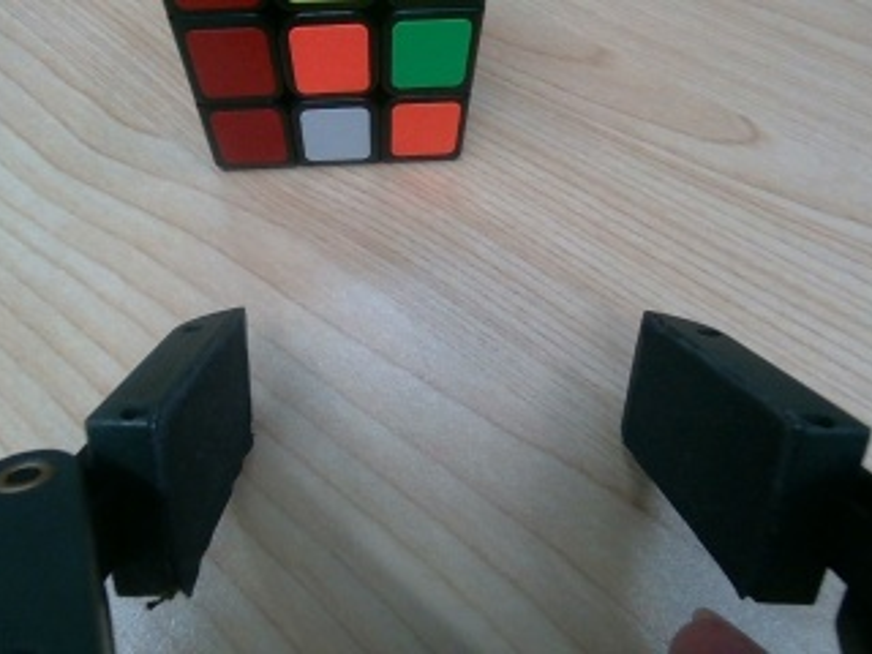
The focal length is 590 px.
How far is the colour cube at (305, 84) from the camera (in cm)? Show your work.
Real span ≈ 5.4 cm
Endpoints: (192, 84), (470, 84)
Apparent span = 470 - 192 = 278 px
Depth = focal length * real span / apparent span = 590 * 5.4 / 278 = 11.5 cm
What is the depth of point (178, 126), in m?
0.141
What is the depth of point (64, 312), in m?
0.116
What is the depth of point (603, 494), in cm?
9.9
